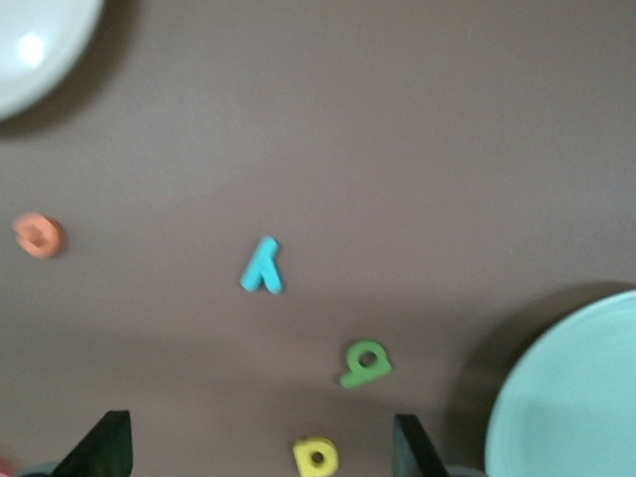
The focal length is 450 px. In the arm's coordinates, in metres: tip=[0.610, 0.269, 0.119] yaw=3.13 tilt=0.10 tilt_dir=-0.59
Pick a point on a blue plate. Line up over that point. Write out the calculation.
Blue plate: at (575, 421)
Spot straight below the gripper: (293, 343)
Offset right in the image ≈ 0.174 m
Offset up in the image ≈ -0.047 m
Image right, in the arm's axes = (cos(yaw), sin(yaw)) = (cos(3.13), sin(3.13)) = (-1.000, 0.012)
Image up, in the arm's axes = (-sin(yaw), cos(yaw)) = (-0.012, -1.000)
Move = offset right * image right + offset up * image up = 0.174 * (-1.000, 0.012) + (-0.047) * (-0.012, -1.000) = (-0.173, 0.049) m
New position = tip + move = (0.610, 0.269) + (-0.173, 0.049) = (0.437, 0.318) m
Length of the move = sqrt((-0.173)^2 + 0.049^2) = 0.180 m
Lined up before the move (within 0.02 m)? 0.180 >= 0.02, so no
